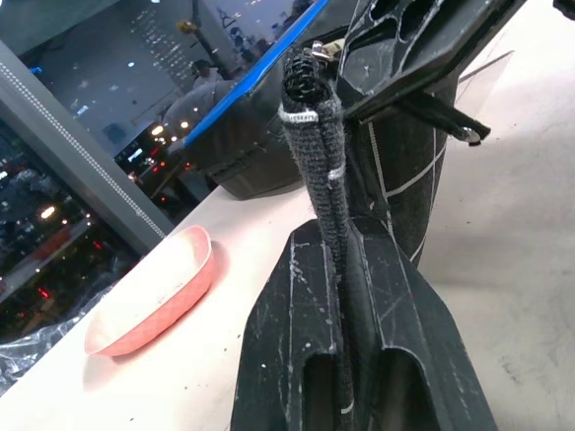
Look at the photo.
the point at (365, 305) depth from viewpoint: 2.5 inches.
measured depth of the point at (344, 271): 3.0 inches.
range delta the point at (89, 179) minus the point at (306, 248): 26.0 inches.
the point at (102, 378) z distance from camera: 14.4 inches.
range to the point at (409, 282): 2.6 inches.
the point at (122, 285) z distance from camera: 16.8 inches.
